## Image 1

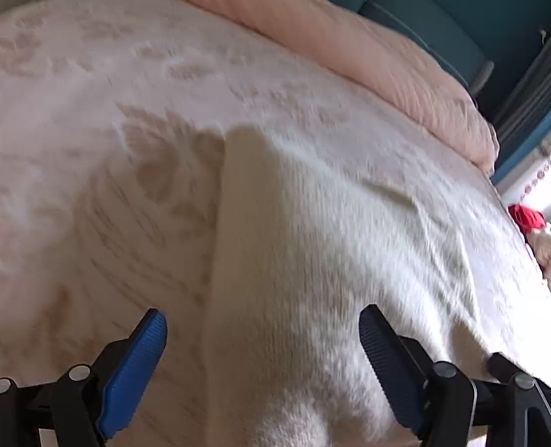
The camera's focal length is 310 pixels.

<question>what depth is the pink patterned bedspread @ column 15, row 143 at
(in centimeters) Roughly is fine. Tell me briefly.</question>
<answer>Close to 15 cm.</answer>
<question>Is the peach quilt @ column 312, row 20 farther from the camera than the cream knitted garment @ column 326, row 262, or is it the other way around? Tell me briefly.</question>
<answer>Farther: the peach quilt</answer>
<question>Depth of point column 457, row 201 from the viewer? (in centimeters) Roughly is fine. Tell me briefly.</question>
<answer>Somewhere near 61 cm.</answer>
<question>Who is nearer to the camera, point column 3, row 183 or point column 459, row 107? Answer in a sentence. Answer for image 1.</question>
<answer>It looks like point column 3, row 183 is nearer.</answer>
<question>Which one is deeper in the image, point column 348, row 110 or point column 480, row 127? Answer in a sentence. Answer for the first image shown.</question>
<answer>Point column 480, row 127 is more distant.</answer>
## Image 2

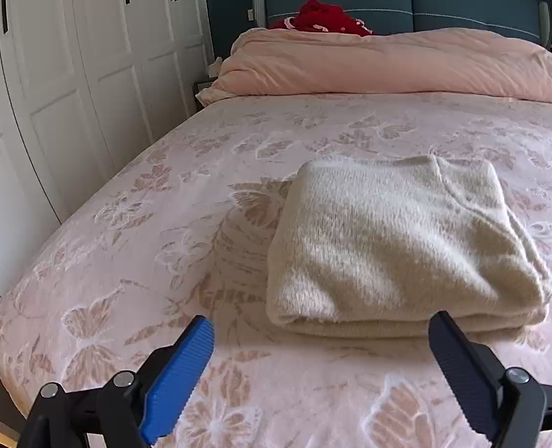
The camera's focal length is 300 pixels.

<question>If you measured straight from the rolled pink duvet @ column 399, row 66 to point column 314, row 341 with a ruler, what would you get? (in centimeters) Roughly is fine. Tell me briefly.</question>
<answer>Roughly 89 cm.</answer>
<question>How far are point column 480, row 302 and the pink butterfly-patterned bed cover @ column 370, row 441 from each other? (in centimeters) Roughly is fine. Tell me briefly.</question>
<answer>Approximately 12 cm.</answer>
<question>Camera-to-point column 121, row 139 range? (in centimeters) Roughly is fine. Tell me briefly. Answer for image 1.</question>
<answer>Estimated at 21 cm.</answer>
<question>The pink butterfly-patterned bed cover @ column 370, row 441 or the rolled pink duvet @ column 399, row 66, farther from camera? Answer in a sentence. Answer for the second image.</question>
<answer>The rolled pink duvet lies farther out.</answer>
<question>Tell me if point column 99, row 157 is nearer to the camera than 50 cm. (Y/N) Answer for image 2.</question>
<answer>N.</answer>
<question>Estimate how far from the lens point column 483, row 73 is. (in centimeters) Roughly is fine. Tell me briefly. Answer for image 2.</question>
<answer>Roughly 76 cm from the viewpoint.</answer>
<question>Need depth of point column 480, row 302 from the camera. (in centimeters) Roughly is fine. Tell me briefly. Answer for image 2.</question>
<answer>Somewhere near 17 cm.</answer>
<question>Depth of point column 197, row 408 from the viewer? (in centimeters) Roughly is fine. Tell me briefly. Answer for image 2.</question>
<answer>18 cm from the camera.</answer>
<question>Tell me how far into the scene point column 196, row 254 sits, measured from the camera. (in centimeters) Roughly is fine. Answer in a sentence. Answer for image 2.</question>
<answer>The depth is 33 cm.</answer>
